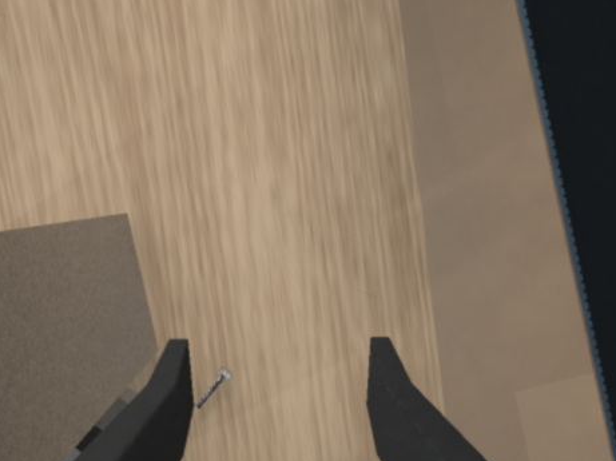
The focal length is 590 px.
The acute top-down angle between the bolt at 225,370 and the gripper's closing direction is 50 deg.
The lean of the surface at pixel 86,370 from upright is 0 deg.
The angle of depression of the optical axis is 86 deg.
